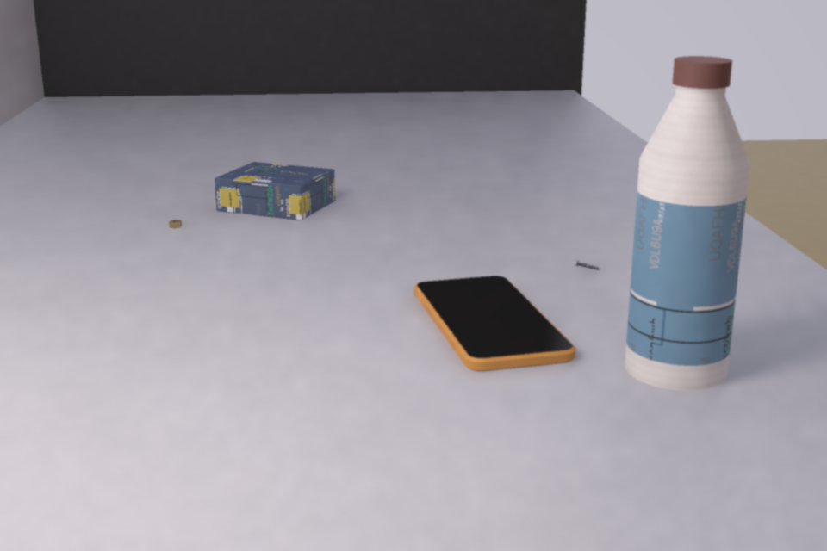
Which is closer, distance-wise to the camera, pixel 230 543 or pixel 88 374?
pixel 230 543

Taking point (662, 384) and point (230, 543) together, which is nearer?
point (230, 543)

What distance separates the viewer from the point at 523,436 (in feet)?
1.747

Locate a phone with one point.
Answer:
(493, 324)

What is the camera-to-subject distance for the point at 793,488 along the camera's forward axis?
1.590ft

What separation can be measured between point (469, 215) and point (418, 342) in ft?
0.960

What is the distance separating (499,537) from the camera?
44.7cm

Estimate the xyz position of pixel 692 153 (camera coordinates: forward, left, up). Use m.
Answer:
(0.546, -0.146, 0.064)

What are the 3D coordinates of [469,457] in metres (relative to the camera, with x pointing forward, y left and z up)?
(0.512, -0.028, -0.089)

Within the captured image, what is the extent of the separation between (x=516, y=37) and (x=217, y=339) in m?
1.012

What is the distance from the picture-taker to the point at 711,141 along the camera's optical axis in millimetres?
545

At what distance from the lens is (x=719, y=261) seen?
56.2cm

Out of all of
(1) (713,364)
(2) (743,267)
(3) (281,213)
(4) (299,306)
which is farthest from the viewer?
(3) (281,213)

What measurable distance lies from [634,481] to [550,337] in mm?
159

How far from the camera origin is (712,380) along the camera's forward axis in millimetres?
587

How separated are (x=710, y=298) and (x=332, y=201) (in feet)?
1.535

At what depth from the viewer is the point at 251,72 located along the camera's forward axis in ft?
5.028

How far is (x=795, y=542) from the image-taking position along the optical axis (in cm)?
44.3
